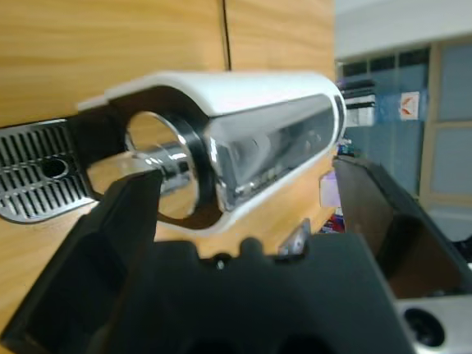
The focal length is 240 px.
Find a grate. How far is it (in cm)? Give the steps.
Location: (30, 180)
Endpoints: (12, 126), (45, 218)
Apparent span = sqrt((45 - 12)^2 + (218 - 126)^2) = 98 px
Physical span: about 8.2 cm
Depth = focal length * physical span / apparent span = 240 * 8.2 / 98 = 20.1 cm
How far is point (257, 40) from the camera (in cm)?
48.8
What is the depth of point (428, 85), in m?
1.84
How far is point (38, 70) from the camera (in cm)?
22.3
